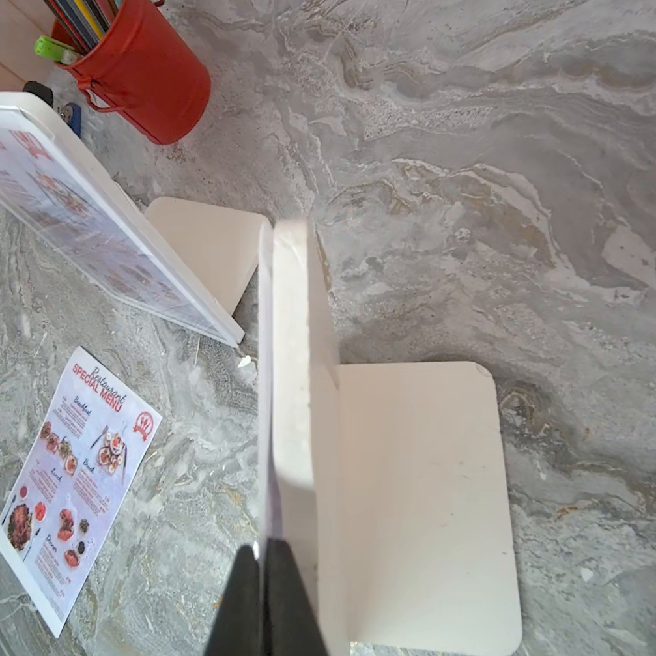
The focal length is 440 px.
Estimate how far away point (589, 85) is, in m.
0.274
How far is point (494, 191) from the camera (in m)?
0.289
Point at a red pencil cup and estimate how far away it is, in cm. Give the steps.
Pixel: (142, 71)
Edge pixels: (105, 35), (205, 108)
Apparent size = √((205 - 105)² + (108 - 35)²) = 124 px
Actual size ≈ 10.8 cm
Depth = focal length · actual size / apparent size = 440 · 10.8 / 124 = 38.3 cm
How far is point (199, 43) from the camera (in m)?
0.472
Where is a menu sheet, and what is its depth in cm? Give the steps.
Pixel: (98, 427)
Edge pixels: (22, 585), (119, 380)
Apparent size = √((119 - 22)² + (585 - 380)²) = 227 px
Actual size ≈ 21.3 cm
Depth = focal length · actual size / apparent size = 440 · 21.3 / 227 = 41.3 cm
